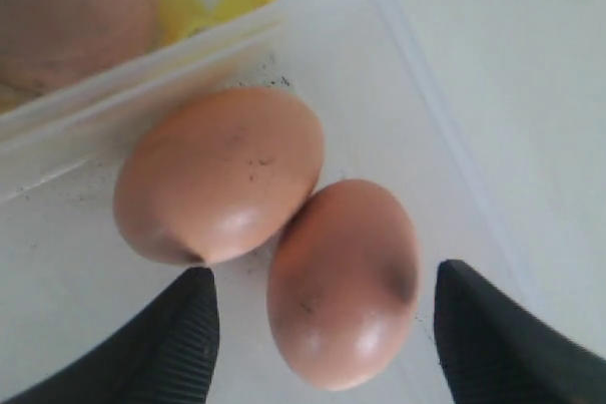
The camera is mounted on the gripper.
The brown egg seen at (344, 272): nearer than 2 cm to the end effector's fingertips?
Yes

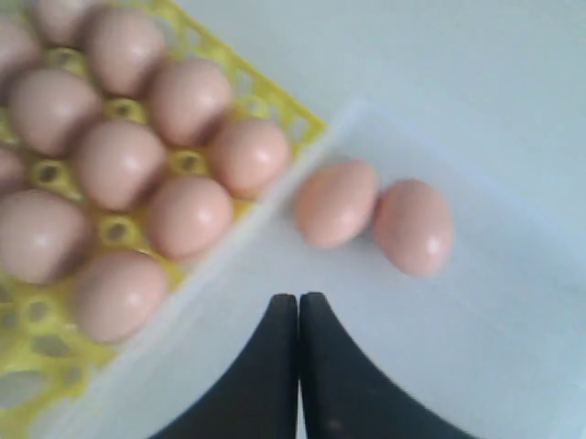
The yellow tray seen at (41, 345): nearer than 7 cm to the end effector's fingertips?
No

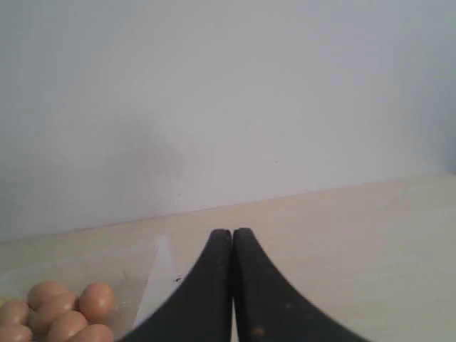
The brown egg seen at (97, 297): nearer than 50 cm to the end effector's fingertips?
Yes

